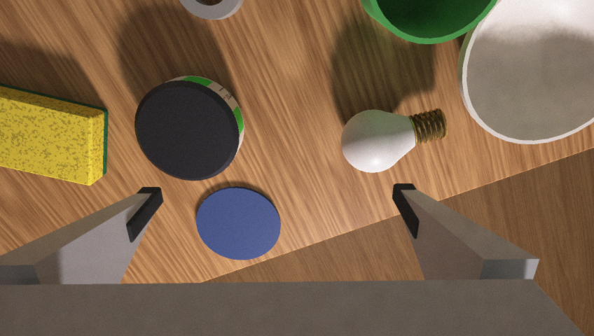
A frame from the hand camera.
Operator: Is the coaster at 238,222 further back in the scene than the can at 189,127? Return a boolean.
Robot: True
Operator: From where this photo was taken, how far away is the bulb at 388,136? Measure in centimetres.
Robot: 25.6 centimetres
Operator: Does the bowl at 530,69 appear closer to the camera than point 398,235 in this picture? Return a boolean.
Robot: True
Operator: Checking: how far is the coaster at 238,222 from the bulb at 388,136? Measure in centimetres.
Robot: 17.2 centimetres
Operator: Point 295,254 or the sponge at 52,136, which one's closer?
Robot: The sponge at 52,136
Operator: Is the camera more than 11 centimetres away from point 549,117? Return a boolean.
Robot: True
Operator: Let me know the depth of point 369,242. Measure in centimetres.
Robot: 131.7 centimetres
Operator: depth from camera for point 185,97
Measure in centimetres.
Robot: 26.0 centimetres
